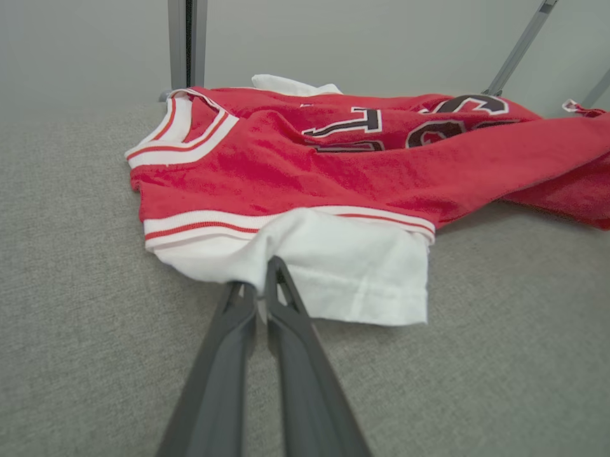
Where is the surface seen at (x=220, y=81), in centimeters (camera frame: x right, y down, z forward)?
(-16.8, -29.5, 61.8)

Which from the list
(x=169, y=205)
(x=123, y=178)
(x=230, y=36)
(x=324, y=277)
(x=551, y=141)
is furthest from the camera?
(x=230, y=36)

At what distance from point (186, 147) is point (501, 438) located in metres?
0.235

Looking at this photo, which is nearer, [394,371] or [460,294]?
[394,371]

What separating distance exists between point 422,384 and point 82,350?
150mm

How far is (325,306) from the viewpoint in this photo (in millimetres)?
131

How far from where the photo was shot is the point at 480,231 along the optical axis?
0.792ft

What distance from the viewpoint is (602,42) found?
1.176 metres

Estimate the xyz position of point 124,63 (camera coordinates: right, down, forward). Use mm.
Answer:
(-307, -285, 505)

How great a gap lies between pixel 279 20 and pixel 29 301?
648mm

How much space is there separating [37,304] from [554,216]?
378 mm

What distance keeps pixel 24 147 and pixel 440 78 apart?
100.4 centimetres

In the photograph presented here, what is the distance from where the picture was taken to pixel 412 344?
0.525 feet

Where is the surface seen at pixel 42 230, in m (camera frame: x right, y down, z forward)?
(-0.138, 0.000, 0.147)

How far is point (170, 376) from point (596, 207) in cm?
31.8

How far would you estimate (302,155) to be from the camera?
216 millimetres

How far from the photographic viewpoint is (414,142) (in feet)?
0.750

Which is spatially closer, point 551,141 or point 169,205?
point 169,205

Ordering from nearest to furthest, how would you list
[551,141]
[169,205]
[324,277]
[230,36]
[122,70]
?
[324,277] < [169,205] < [551,141] < [122,70] < [230,36]

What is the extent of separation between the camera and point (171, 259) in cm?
13.8

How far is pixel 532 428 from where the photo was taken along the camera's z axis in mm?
152

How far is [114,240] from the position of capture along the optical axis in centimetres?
15.3
